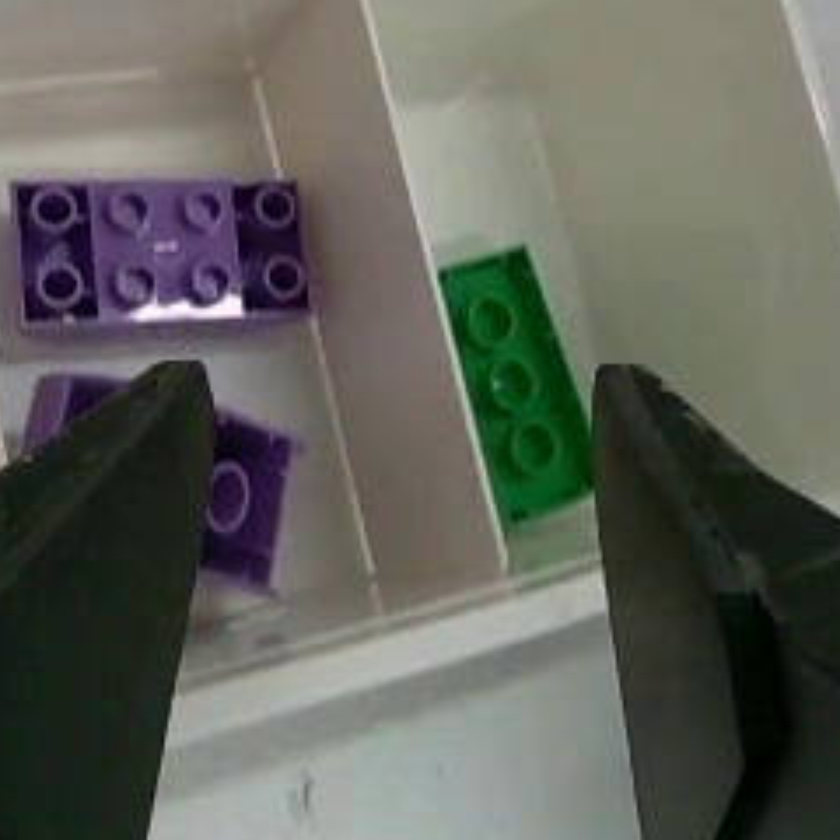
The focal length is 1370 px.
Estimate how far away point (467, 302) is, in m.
0.33
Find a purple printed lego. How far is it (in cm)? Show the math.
Pixel: (152, 250)
Edge pixels: (19, 255), (302, 255)
Size in the image = 302 − 19 = 283 px
Real size ≈ 5.9 cm
Distance from the camera = focal length × real size ÷ size in the image = 1370 × 5.9 ÷ 283 = 28.6 cm
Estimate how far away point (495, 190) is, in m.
0.35
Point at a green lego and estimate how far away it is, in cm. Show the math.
Pixel: (530, 425)
Edge pixels: (486, 256), (554, 509)
Size in the image = √((554 − 486)² + (509 − 256)²) = 262 px
Real size ≈ 6.3 cm
Distance from the camera = focal length × real size ÷ size in the image = 1370 × 6.3 ÷ 262 = 32.9 cm
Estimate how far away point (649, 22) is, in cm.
32.3
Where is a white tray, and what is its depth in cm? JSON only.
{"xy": [547, 57], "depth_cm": 35.0}
